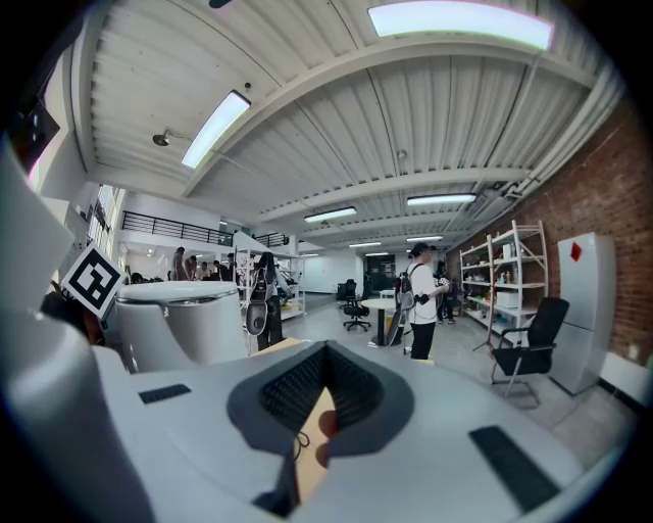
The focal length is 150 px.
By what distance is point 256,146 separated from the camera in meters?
1.603

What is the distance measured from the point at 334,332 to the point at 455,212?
424.6 centimetres

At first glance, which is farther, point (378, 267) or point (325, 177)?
point (378, 267)

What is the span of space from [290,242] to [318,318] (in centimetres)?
256.4

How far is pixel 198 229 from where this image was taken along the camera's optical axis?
4.821 m

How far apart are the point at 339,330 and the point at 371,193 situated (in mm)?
2897

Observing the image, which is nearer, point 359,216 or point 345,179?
point 345,179

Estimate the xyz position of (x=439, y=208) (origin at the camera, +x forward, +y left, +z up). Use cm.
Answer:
(329.6, -280.8, 138.3)

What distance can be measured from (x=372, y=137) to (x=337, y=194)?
1.309m

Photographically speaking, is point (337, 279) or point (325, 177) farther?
point (337, 279)

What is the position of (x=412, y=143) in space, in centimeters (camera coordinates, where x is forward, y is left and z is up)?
(153.1, -107.7, 153.2)

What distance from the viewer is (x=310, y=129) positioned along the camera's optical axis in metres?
1.423

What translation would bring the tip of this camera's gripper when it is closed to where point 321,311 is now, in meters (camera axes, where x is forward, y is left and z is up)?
(5.048, 0.211, -1.577)

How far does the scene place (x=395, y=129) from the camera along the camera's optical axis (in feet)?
4.472

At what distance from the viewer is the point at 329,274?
18.310ft

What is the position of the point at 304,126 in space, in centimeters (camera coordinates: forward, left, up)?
(137.6, 26.4, 153.2)

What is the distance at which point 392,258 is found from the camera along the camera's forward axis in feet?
16.988

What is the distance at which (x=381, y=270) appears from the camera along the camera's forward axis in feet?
17.437

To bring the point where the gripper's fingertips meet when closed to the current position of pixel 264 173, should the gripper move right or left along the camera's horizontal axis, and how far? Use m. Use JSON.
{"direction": "left", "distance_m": 1.016}

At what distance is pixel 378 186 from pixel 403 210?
5.318ft

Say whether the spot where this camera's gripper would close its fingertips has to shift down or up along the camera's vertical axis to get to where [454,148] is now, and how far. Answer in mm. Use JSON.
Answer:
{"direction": "up", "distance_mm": 1599}

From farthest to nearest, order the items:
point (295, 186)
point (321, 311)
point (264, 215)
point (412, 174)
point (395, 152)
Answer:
1. point (321, 311)
2. point (264, 215)
3. point (295, 186)
4. point (412, 174)
5. point (395, 152)

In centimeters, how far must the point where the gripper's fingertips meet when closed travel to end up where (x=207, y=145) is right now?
196.4

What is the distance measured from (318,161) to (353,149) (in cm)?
53.3

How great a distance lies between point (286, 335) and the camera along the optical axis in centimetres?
302.4

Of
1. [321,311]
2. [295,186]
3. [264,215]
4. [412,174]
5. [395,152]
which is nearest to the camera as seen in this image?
[395,152]

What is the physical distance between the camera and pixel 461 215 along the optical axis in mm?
3201
